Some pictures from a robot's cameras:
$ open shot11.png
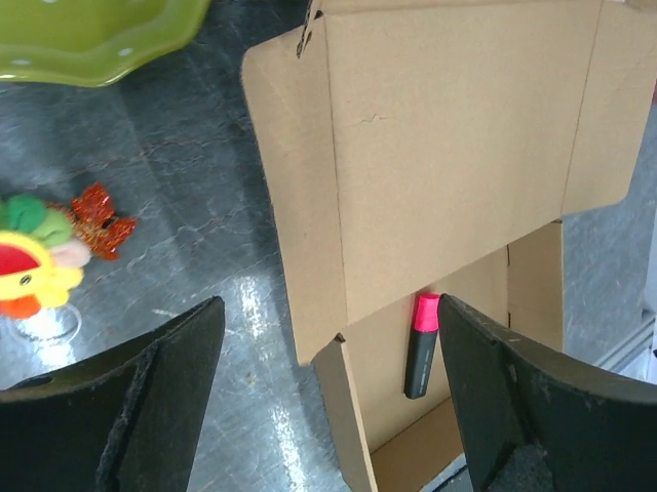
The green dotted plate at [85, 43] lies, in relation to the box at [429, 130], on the left side of it in the image.
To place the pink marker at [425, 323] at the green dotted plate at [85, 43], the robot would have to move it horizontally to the left in the image.
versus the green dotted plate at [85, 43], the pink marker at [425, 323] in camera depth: farther
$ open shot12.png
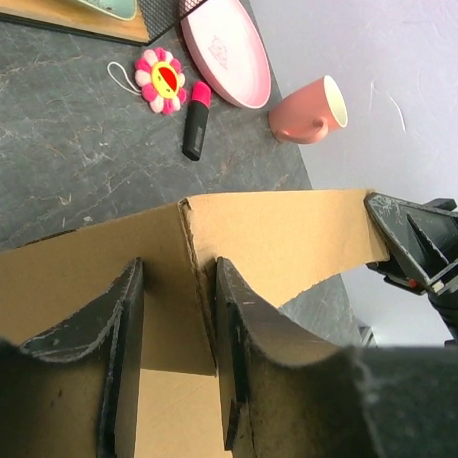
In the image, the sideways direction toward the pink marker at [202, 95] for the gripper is right.
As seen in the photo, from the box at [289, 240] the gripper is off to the left.
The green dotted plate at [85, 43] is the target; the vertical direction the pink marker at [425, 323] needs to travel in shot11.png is up.
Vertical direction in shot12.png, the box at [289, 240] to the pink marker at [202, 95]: up.
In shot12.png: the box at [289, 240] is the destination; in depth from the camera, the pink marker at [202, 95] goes closer
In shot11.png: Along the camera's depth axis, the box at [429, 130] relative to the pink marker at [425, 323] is closer.
